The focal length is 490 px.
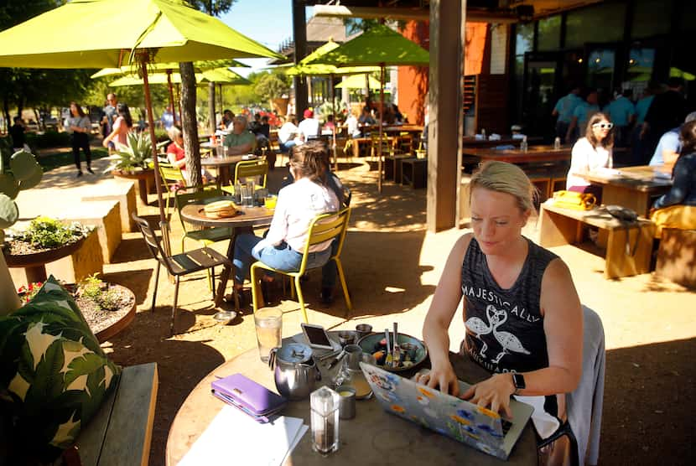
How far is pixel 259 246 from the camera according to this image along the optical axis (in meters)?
3.79

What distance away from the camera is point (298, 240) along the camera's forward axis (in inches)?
142

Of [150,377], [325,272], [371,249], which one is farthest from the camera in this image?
[371,249]

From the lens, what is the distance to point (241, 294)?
433cm

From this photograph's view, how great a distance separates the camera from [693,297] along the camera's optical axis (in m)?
4.17

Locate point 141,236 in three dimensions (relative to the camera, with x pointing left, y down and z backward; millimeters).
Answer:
(2702, 49, -6457)

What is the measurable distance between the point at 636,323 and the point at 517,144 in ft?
18.7

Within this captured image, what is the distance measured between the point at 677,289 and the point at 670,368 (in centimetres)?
148

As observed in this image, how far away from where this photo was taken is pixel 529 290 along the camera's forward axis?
5.49 ft

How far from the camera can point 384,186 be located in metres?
9.69

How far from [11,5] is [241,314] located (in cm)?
1775

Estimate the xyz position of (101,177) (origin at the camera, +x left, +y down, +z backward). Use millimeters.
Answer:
(5688, -1284, -11375)

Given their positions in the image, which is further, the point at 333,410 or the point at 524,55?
the point at 524,55

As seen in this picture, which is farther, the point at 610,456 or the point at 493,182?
the point at 610,456

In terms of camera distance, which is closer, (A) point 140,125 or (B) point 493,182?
(B) point 493,182

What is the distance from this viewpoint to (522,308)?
170 cm

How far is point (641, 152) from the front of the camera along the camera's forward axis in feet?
26.4

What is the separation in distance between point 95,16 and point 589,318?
3.45 meters

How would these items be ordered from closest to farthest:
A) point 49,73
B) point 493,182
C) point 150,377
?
point 493,182 < point 150,377 < point 49,73

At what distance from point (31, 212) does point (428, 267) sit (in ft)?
21.3

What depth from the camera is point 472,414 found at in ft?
4.10

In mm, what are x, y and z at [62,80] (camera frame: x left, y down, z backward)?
(11409, -6081, -19734)

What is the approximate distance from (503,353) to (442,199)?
4670mm
